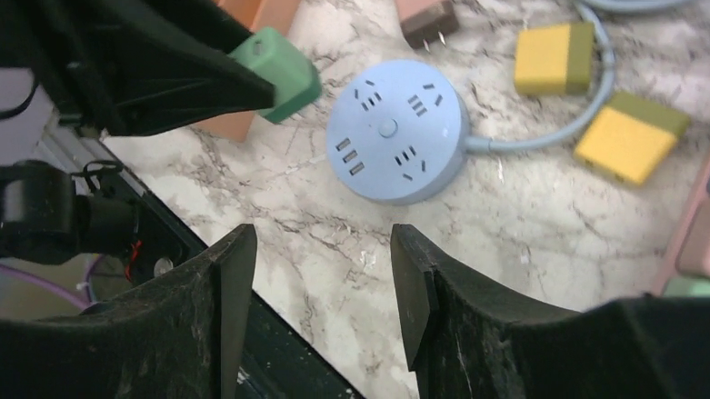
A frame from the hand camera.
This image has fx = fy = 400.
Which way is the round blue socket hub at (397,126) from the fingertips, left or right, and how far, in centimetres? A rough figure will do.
right 5 centimetres

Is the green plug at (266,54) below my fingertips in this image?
no

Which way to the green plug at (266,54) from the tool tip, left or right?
left

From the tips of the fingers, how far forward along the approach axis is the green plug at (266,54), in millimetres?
103 millimetres

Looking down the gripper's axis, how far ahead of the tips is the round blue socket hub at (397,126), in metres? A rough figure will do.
0.14 metres

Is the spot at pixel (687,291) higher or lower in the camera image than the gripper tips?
lower

